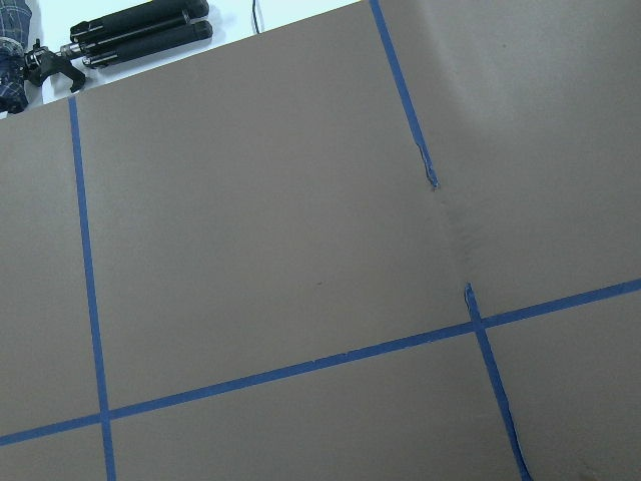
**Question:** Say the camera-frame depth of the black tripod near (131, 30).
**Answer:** around 27.2 inches

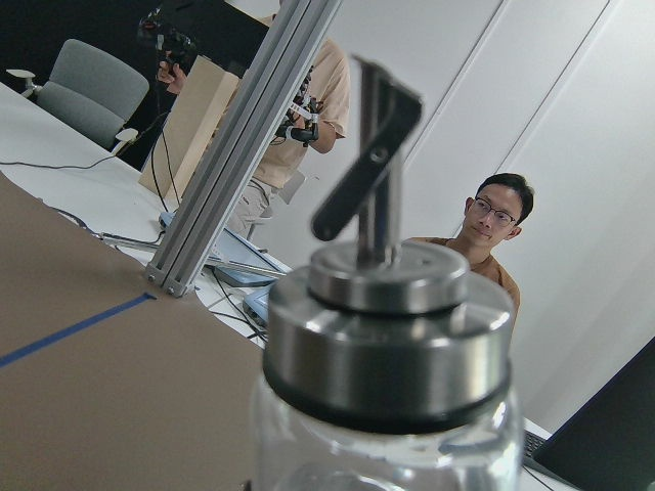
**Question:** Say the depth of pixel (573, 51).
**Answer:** around 88.7 inches

